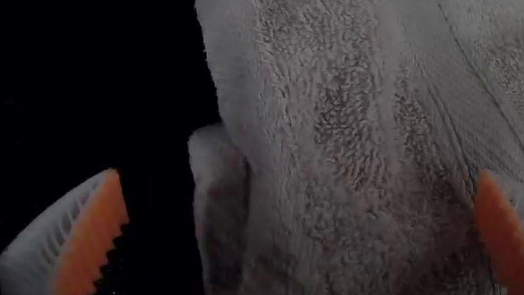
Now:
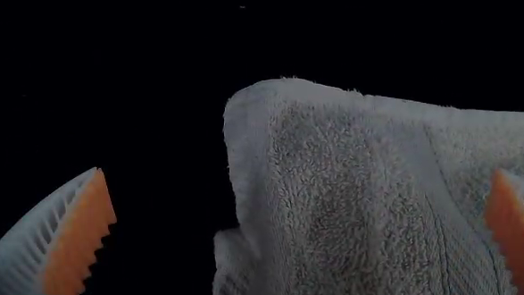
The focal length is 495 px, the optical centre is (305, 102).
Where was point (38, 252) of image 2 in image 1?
on the gripper
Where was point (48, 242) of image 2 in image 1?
on the gripper
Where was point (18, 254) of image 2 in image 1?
on the gripper
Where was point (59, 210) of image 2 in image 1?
on the gripper
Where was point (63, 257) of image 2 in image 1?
on the gripper
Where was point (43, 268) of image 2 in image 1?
on the gripper
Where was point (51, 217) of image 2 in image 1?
on the gripper
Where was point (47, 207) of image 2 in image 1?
on the gripper
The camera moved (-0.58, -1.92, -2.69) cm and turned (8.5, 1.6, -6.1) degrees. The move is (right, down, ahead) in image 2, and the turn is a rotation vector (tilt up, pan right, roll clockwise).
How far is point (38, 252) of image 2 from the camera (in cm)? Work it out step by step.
Match in image 1: it moves with the camera, so can't triangulate
Depth by eye ≈ 8.5 cm
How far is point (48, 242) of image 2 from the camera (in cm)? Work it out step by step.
Match in image 1: it moves with the camera, so can't triangulate
Depth by eye ≈ 8.8 cm
